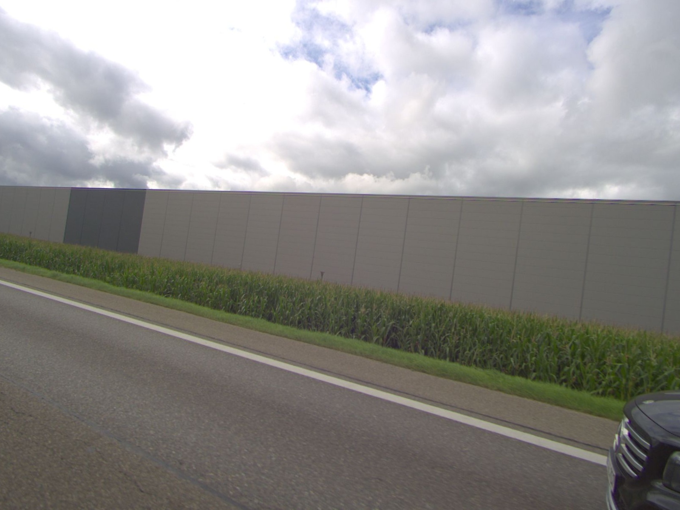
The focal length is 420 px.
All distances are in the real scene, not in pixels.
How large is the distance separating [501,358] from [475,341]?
1.26m

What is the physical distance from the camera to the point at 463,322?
12.9m

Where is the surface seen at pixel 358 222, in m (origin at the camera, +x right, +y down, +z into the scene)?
(2.79, -4.72, 63.49)

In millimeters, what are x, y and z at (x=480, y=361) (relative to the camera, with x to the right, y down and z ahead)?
(4221, 3091, 12655)

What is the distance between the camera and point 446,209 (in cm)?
5730

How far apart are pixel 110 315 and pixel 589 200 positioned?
53.4 m

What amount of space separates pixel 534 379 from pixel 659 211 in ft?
153

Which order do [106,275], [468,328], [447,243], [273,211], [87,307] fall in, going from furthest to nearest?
[273,211], [447,243], [106,275], [468,328], [87,307]

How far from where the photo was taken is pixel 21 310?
7.51 m

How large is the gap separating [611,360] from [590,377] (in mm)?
631

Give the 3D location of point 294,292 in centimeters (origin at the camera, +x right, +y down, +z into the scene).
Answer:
(-184, 145, 1662)

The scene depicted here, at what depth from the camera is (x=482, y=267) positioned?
2134 inches

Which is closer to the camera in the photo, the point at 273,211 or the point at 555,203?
the point at 555,203

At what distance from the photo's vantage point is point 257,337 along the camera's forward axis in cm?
837

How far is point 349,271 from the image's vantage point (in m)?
63.3

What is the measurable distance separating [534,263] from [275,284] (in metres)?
43.0

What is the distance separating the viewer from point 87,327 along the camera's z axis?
686 cm

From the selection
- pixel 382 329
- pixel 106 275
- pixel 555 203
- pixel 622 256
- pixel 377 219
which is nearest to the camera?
pixel 382 329

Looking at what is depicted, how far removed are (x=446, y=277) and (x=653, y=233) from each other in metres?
22.5

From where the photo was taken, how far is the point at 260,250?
72100 millimetres

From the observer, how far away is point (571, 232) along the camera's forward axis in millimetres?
49928

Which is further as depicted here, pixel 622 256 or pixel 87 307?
pixel 622 256

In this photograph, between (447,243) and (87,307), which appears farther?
(447,243)
